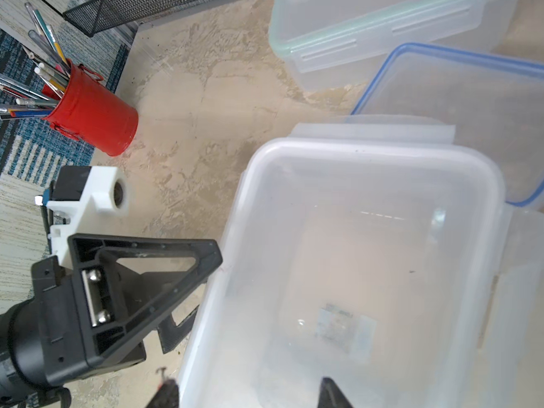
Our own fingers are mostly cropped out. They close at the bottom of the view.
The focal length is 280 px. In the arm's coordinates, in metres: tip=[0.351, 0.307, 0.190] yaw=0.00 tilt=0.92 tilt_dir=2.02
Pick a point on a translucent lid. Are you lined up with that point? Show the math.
Translucent lid: pixel (527, 112)
Spot straight below the gripper: (352, 366)
Gap right in the image ≈ 0.152 m
Gap up in the image ≈ 0.176 m
Image right, in the arm's axes = (cos(yaw), sin(yaw)) = (cos(0.00), sin(0.00)) = (1.000, 0.000)
Image up, in the arm's axes = (-sin(yaw), cos(yaw)) = (0.000, 1.000)
Move = gap right · image right + gap up · image up = 0.152 · (1.000, 0.000) + 0.176 · (0.000, 1.000) = (0.152, 0.176) m
New position = tip + move = (0.351, 0.307) + (0.152, 0.176) = (0.503, 0.483) m
Length of the move = √(0.152² + 0.176²) = 0.233 m
Lined up (within 0.02 m)? 0.233 ≥ 0.02, so no
